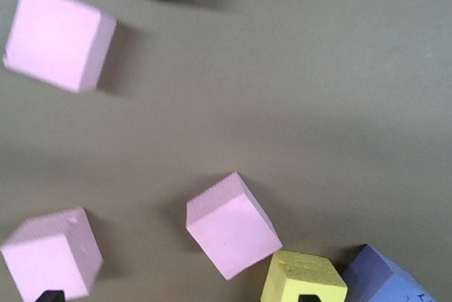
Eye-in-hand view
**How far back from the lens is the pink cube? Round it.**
34 cm

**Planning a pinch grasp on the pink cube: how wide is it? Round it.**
8 cm

